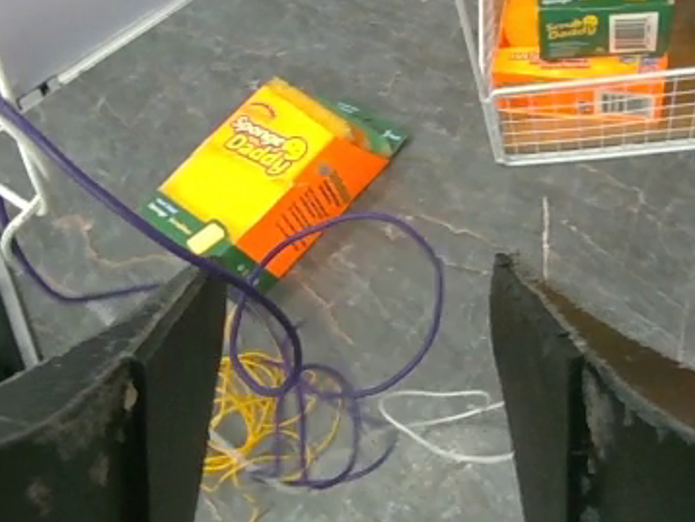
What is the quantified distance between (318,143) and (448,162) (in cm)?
9.8

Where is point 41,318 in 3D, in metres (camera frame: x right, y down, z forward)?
(-0.214, 0.040, 0.544)

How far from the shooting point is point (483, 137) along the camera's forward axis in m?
0.504

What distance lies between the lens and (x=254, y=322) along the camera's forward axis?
0.495m

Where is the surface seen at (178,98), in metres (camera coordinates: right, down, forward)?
(-0.134, -0.129, 0.597)

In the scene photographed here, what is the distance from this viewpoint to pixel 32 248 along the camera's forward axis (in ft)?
1.881

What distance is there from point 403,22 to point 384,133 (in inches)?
4.11

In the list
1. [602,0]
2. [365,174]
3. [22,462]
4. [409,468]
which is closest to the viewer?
[22,462]

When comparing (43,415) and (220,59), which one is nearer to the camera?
(43,415)

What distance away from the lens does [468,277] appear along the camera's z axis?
466mm

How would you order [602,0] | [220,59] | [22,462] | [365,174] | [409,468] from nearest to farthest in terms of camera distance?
[22,462] → [602,0] → [409,468] → [365,174] → [220,59]

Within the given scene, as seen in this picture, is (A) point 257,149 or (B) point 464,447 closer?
(B) point 464,447

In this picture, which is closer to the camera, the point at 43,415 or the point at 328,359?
the point at 43,415

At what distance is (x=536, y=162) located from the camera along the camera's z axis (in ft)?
1.582

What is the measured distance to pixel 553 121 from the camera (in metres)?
0.460

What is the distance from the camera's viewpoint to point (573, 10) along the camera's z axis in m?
0.402

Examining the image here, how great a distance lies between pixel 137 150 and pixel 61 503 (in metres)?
0.542

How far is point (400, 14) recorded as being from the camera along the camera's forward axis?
1.868 feet

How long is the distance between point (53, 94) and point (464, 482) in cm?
46.1

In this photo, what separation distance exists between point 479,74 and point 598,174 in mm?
113

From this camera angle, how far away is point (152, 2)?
2.321ft

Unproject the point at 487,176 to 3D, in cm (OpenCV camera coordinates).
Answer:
(9.1, -5.5, 49.1)

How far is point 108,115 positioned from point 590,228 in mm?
387
